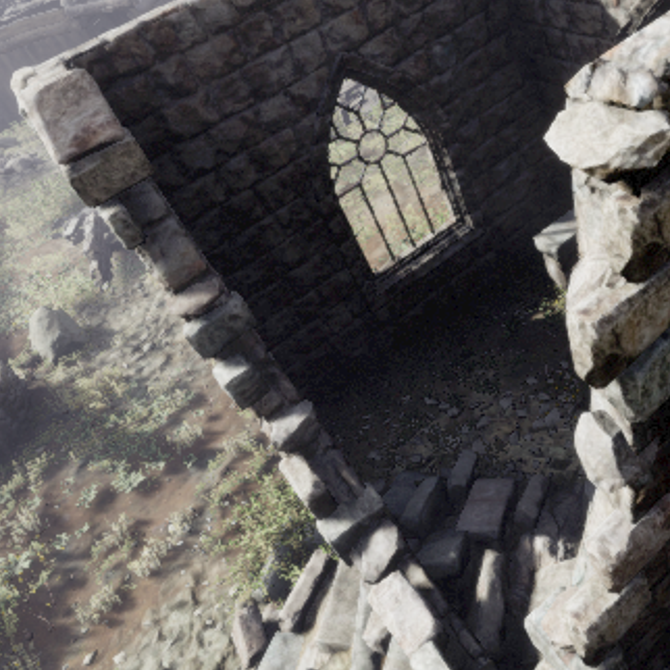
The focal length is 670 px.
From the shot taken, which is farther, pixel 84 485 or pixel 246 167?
pixel 84 485

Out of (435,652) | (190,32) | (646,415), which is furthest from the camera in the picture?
(190,32)

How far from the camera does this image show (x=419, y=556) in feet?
20.3

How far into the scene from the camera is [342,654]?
6.27 metres

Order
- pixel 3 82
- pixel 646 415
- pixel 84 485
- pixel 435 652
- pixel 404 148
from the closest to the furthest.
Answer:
pixel 646 415
pixel 435 652
pixel 84 485
pixel 404 148
pixel 3 82

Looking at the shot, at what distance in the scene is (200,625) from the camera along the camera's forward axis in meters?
7.71

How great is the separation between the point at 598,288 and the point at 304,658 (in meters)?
4.92

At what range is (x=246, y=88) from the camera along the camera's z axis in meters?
7.19

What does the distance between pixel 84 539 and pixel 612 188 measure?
845 cm

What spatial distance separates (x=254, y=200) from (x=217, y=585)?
427 centimetres

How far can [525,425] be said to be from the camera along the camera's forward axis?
788cm

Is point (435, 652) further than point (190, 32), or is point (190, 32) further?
point (190, 32)

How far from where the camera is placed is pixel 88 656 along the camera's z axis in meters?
7.94

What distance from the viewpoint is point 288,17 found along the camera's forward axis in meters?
6.99

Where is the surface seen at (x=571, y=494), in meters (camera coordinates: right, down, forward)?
(2.43, 1.58, 6.75)

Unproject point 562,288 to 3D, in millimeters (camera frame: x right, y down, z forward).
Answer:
(3333, -700, 9283)

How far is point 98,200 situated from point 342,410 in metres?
4.71

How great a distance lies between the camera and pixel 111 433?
10.7m

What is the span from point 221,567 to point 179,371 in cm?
400

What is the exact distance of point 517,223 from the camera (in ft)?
32.3

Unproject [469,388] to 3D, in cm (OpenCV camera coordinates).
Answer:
(181, 65, 875)

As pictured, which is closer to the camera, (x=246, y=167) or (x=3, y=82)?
(x=246, y=167)

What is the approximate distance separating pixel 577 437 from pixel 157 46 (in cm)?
551
